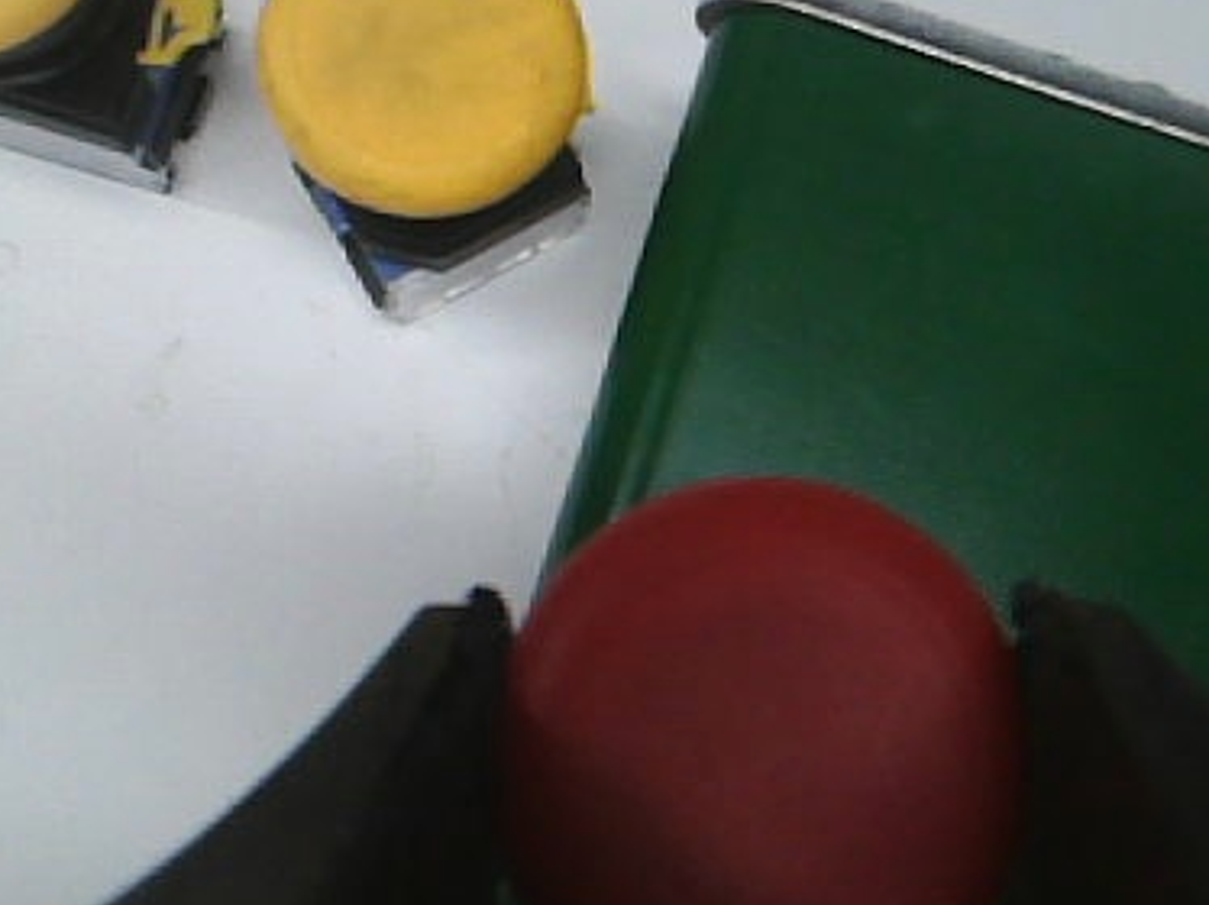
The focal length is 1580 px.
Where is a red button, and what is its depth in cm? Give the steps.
Location: (767, 719)
Edges: (505, 762), (1019, 762)
Span in the image = 1019 - 505 = 514 px
True span ≈ 3.8 cm
Distance from the camera = focal length × true span / span in the image = 1580 × 3.8 / 514 = 11.7 cm
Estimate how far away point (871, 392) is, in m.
0.19
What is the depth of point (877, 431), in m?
0.19
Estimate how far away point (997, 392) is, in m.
0.19
